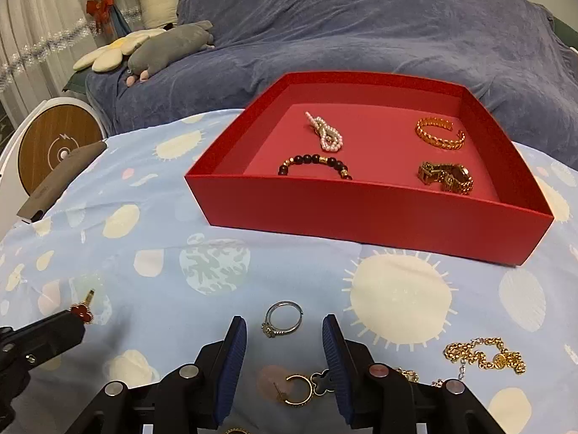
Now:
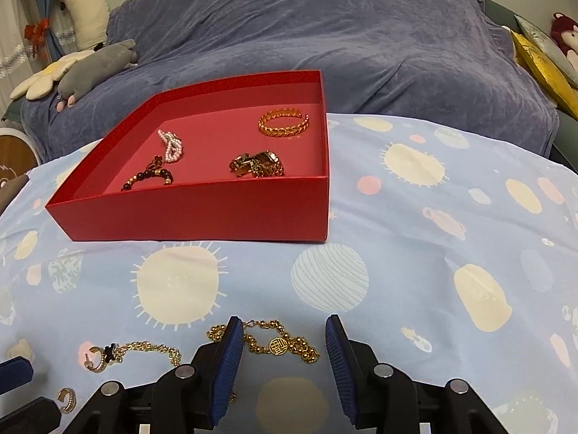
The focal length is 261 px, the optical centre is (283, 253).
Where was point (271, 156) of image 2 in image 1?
[465, 171]
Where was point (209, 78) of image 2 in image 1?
[306, 67]
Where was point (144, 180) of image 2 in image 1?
[304, 166]
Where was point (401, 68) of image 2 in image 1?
[493, 84]
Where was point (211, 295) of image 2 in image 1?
[442, 312]
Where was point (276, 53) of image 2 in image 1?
[375, 52]
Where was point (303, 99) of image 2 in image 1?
[446, 111]
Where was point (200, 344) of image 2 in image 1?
[440, 364]
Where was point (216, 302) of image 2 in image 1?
[446, 320]
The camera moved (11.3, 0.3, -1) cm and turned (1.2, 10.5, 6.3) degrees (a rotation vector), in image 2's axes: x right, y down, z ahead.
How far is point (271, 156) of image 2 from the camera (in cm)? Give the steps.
In image 1: (465, 171)
Lens distortion: too large to triangulate
Depth: about 19.3 cm
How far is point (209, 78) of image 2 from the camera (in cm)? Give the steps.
In image 1: (306, 67)
Lens distortion: too large to triangulate
Depth: about 60.5 cm
